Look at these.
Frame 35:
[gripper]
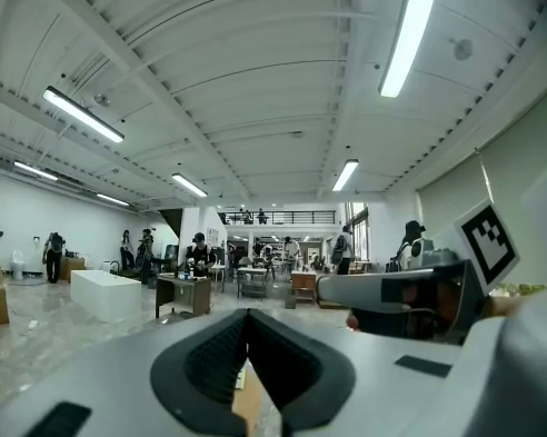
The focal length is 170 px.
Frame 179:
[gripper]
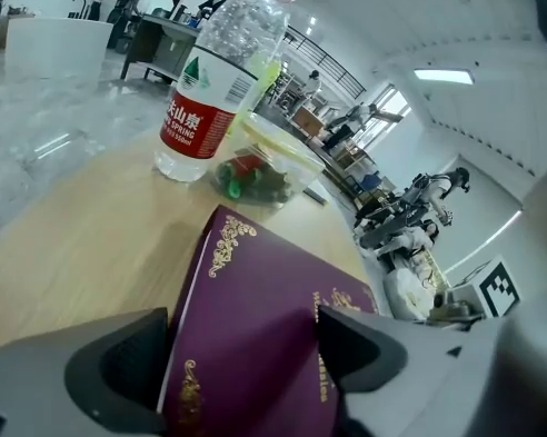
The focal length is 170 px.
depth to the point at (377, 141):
15.7ft
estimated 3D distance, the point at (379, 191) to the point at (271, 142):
12.6ft
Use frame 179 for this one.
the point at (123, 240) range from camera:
0.3ft
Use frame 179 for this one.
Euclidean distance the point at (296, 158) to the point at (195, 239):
0.5ft
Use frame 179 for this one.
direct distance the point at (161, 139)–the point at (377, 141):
20.4ft
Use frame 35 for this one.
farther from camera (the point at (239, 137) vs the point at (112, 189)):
the point at (112, 189)
